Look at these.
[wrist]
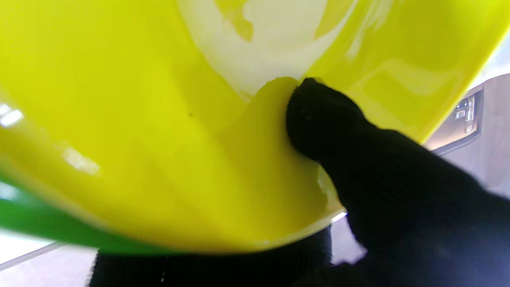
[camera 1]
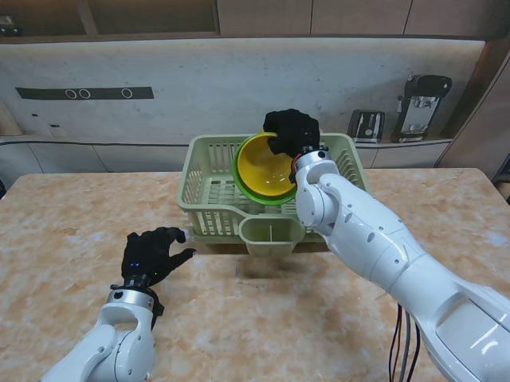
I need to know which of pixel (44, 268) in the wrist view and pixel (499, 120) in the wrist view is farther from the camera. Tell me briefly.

Pixel (499, 120) in the wrist view.

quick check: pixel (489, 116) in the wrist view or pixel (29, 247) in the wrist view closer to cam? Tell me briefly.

Pixel (29, 247) in the wrist view sits closer.

